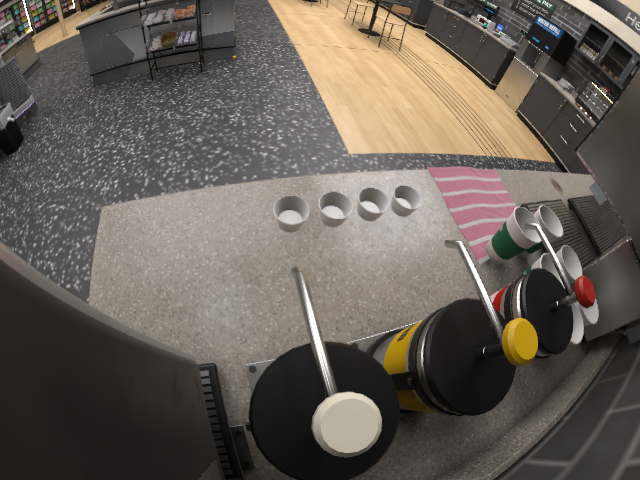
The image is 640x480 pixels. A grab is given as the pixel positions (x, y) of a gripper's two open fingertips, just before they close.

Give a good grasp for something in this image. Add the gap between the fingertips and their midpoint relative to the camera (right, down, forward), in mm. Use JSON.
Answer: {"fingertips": [[314, 457], [361, 382]], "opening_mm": 66, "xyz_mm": [13, 126, 164]}

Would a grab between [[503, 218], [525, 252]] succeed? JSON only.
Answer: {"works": true}

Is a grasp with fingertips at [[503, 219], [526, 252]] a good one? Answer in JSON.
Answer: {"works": true}

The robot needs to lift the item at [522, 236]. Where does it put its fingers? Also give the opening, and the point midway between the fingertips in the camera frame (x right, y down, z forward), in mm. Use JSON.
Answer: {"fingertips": [[502, 221], [528, 252]], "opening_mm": 90, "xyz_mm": [421, -6, 486]}

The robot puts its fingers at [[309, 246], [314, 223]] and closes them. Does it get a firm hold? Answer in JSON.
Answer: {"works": false, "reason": "misses"}

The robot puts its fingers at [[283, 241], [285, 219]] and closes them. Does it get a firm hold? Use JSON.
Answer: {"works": true}

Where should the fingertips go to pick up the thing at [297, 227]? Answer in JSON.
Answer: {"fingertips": [[287, 218], [289, 243]]}

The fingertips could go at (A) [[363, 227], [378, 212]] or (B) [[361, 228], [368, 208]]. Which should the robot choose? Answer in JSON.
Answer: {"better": "B", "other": "blocked"}

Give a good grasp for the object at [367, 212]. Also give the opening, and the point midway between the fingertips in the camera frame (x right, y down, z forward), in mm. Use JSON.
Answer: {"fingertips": [[369, 230], [372, 209]], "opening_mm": 58, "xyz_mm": [106, -42, 563]}

